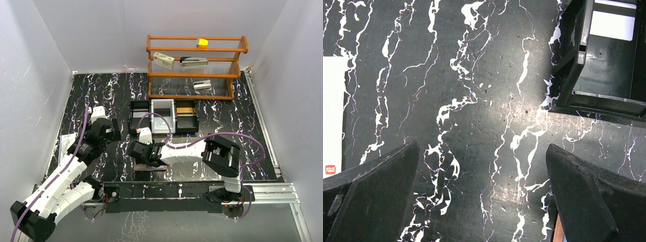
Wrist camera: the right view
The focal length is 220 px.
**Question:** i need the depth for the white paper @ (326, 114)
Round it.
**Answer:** I'd estimate 30 centimetres.

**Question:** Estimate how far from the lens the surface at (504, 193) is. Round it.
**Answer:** It's roughly 29 centimetres from the lens.

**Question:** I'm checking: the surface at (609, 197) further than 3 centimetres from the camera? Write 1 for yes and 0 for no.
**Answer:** 1

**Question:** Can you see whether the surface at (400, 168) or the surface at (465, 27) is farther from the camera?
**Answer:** The surface at (465, 27) sits farther back.

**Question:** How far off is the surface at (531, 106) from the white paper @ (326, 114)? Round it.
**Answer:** Close to 29 centimetres.

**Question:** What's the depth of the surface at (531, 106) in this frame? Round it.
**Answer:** It's about 30 centimetres away.

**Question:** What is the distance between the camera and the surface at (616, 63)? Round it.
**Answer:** The camera is 30 centimetres from the surface at (616, 63).

